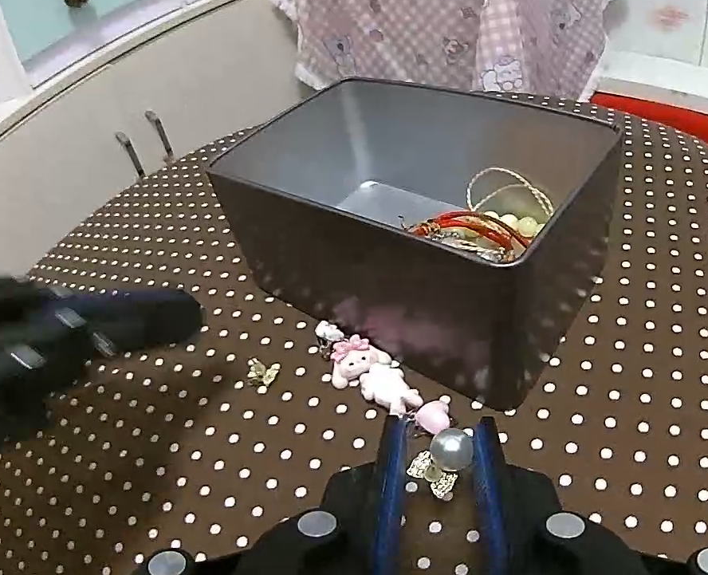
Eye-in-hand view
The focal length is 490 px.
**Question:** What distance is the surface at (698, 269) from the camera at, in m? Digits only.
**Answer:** 0.181

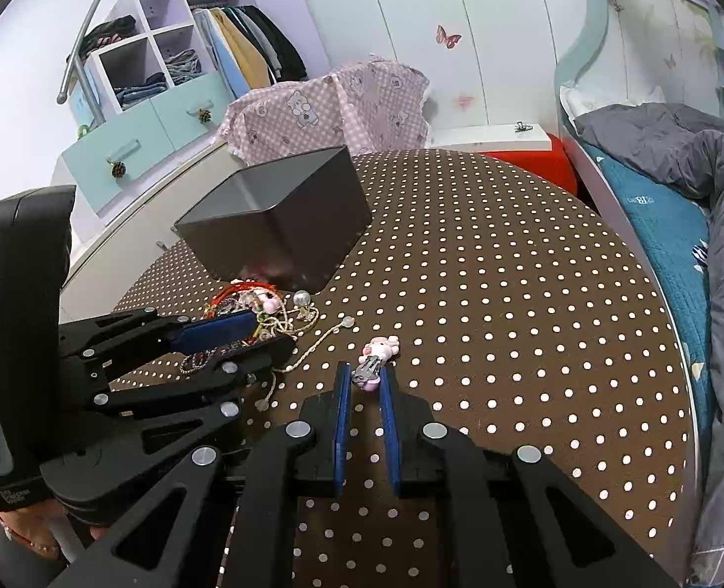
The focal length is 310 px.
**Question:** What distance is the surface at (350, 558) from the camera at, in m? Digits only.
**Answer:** 0.083

